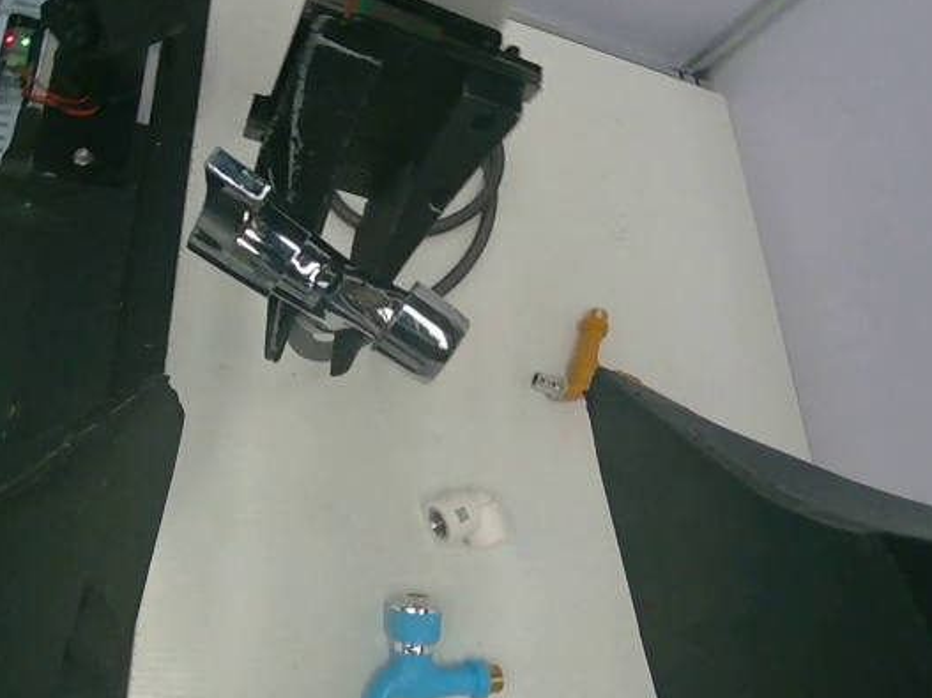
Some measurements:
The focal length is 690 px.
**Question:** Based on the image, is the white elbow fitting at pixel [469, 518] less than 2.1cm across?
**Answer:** No

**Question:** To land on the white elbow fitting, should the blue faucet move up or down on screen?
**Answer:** up

